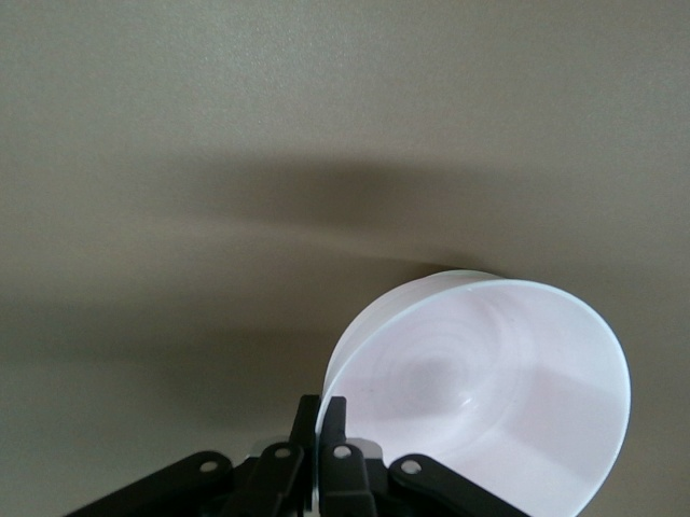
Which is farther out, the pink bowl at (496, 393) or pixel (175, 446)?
pixel (175, 446)
